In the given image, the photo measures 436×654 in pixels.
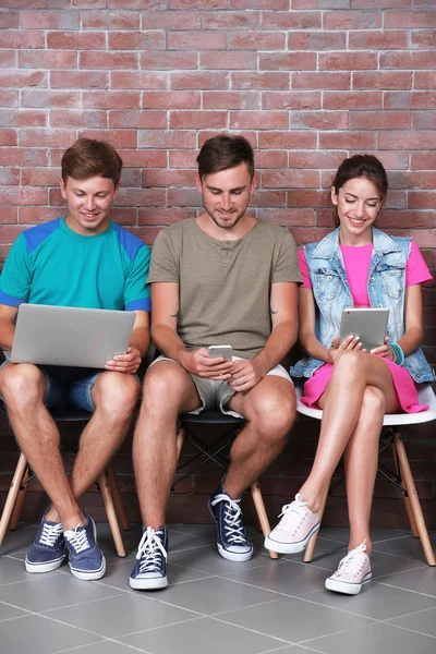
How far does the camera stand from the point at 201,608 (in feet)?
8.68

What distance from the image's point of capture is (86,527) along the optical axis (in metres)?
3.03

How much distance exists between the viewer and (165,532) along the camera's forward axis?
2941 mm

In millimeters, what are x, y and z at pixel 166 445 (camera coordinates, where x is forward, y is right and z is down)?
(2988, -169, 386)

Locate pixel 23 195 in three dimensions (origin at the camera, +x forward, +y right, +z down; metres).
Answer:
(3.71, -0.79, -0.53)

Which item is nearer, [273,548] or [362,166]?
[273,548]

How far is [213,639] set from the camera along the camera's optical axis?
240 cm

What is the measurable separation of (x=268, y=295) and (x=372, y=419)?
715mm

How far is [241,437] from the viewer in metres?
3.19

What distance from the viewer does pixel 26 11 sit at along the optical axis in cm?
366

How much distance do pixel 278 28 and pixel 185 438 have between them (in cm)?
168

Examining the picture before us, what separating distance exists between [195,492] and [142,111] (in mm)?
1560

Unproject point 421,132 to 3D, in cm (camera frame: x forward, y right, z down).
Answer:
(365, 81, -78)

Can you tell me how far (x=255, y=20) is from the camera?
11.9 ft

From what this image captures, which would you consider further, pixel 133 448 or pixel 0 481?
pixel 0 481

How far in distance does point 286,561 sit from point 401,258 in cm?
120

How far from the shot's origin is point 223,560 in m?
3.17

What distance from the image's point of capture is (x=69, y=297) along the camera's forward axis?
3.35m

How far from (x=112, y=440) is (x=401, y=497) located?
1291mm

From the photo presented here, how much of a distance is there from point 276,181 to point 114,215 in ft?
2.19

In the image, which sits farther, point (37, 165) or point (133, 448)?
point (37, 165)
